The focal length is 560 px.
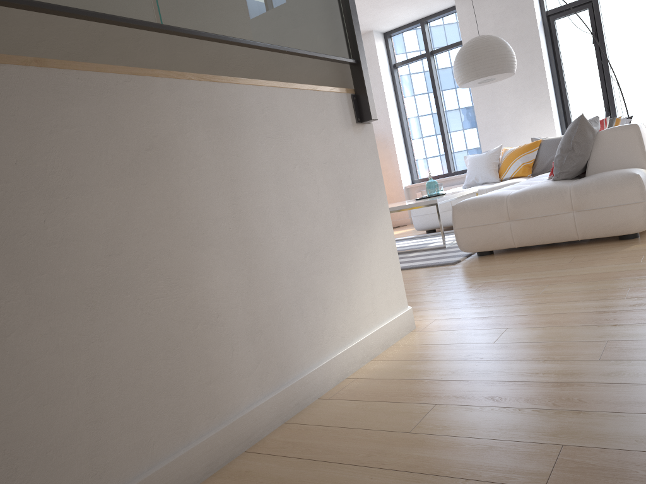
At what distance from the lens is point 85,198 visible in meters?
1.26

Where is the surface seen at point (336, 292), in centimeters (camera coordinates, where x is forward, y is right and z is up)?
(202, 5, -18)

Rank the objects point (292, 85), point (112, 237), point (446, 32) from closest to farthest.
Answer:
point (112, 237) < point (292, 85) < point (446, 32)

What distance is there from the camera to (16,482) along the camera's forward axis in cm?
106

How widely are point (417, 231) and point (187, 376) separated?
19.6 ft

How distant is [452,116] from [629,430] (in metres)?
7.72

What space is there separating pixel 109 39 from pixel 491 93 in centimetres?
642

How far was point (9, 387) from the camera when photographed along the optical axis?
1075mm

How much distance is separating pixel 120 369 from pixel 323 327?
80 cm

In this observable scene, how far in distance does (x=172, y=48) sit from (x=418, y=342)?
153 centimetres

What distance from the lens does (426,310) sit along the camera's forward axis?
9.04 ft

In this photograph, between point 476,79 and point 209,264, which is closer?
point 209,264

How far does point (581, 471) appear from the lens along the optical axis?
111 cm

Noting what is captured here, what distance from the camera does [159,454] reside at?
1.33 m

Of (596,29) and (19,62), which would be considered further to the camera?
(596,29)

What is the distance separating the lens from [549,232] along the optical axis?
12.2 feet

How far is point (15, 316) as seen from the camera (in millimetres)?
1100

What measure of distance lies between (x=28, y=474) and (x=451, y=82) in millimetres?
8247

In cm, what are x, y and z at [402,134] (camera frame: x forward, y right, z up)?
(883, 125, 170)

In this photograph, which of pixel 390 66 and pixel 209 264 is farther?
pixel 390 66

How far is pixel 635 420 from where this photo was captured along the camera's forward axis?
1272mm

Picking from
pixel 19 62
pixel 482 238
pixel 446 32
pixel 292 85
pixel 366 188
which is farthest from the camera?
pixel 446 32

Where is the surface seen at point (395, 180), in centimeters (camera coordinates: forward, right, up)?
(869, 112, 96)
